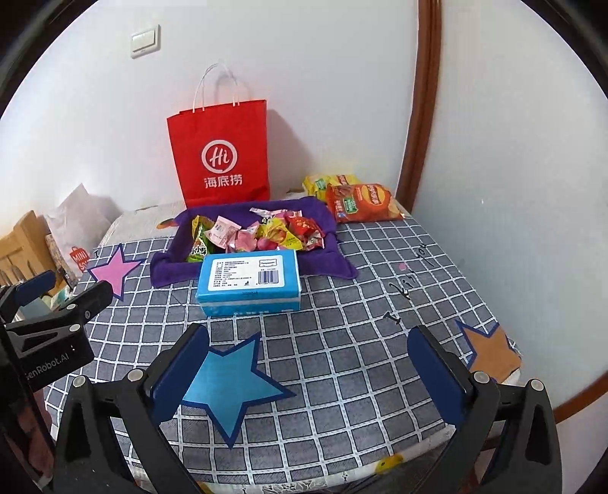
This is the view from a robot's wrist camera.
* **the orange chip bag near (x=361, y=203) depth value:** 543 mm
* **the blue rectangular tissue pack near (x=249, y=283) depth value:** 329 mm
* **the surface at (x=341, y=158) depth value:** 669 mm
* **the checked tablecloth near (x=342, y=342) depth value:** 323 mm
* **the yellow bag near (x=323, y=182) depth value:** 599 mm
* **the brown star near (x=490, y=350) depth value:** 292 mm
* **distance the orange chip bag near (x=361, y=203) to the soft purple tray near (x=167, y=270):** 448 mm
